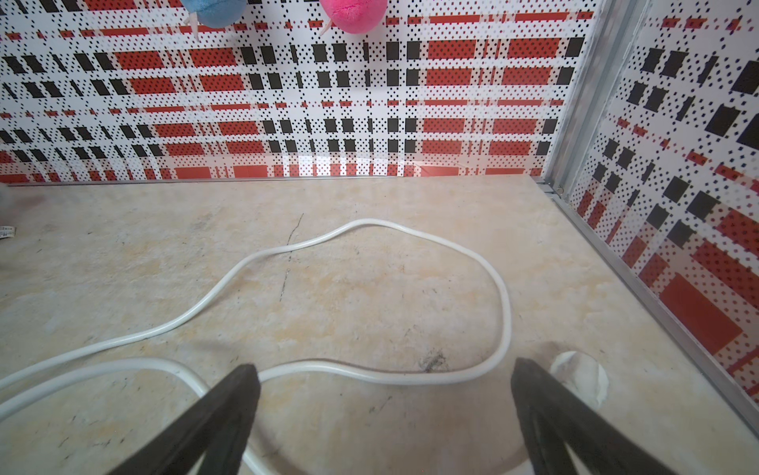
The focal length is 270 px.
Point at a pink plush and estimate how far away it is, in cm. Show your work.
Location: (354, 20)
Edges: (329, 17), (383, 17)
Size in the image = 383 − 329 = 54 px
True size ≈ 6.0 cm
Distance = focal length × true size / size in the image = 270 × 6.0 / 54 = 30.0 cm
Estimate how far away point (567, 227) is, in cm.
34.1
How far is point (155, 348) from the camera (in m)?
0.230
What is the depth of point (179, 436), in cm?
6.3
